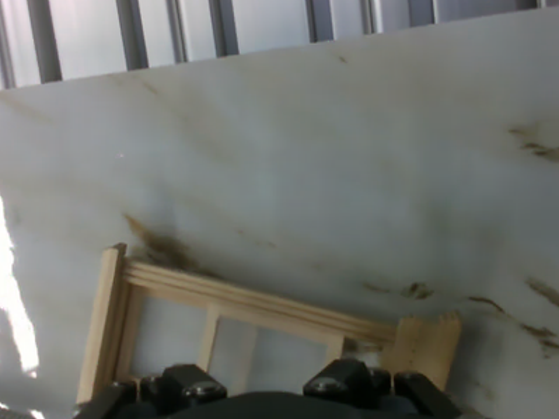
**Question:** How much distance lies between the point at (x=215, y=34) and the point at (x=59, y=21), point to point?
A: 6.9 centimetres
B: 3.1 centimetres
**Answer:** A

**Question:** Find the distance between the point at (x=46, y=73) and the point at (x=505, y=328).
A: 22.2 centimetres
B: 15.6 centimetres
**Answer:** A

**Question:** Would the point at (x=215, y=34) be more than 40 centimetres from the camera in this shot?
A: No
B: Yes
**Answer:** A

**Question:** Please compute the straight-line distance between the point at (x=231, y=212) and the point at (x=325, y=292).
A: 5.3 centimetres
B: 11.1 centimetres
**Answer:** A

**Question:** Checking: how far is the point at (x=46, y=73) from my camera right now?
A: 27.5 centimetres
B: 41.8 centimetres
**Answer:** A

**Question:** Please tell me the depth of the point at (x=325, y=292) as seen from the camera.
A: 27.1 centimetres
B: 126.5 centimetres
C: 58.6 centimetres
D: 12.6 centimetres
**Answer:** A

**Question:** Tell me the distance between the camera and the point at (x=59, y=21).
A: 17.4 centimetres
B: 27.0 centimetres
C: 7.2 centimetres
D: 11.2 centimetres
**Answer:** B

